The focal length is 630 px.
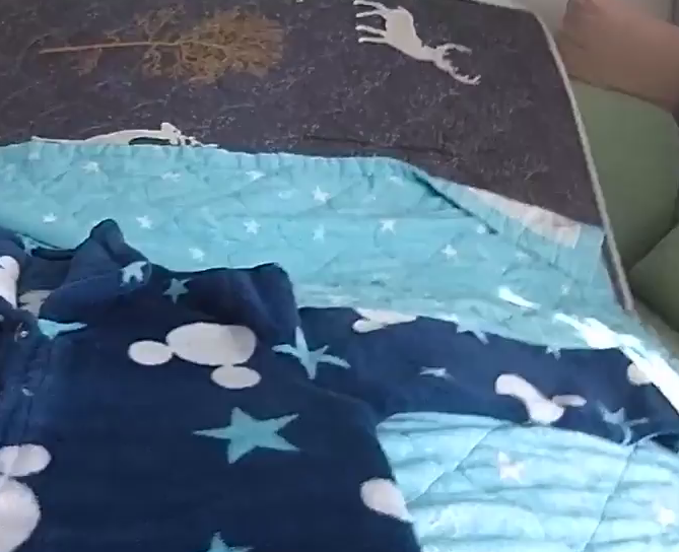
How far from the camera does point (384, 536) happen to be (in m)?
0.246

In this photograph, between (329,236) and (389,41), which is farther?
(389,41)

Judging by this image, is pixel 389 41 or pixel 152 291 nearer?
pixel 152 291

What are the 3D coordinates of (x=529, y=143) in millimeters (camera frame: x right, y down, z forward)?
(346, -246, 1085)

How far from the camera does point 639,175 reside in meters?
1.201

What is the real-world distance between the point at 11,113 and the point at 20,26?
23.5cm

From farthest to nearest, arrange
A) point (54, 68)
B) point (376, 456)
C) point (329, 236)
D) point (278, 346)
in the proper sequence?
point (54, 68)
point (329, 236)
point (278, 346)
point (376, 456)

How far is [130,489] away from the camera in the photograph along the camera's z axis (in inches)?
9.87

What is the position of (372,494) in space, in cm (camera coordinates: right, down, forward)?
(1.7, 9.8, 27.3)

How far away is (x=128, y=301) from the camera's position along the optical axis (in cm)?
43.5

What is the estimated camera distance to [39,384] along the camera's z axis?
31.6 centimetres

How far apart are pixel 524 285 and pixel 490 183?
0.209 meters

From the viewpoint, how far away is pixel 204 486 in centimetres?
26.3

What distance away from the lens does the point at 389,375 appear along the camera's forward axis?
0.396 m

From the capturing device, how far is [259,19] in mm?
1124

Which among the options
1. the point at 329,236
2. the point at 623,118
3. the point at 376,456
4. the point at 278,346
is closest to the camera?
the point at 376,456

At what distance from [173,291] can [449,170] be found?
0.667m

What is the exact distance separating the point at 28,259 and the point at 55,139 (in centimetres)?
48.7

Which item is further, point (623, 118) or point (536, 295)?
point (623, 118)

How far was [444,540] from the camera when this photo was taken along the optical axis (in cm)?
27.7

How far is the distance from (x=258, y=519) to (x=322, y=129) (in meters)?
0.841

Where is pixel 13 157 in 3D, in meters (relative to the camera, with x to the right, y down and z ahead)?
(-0.461, -0.190, 0.817)

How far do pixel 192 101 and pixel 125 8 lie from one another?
0.977 ft
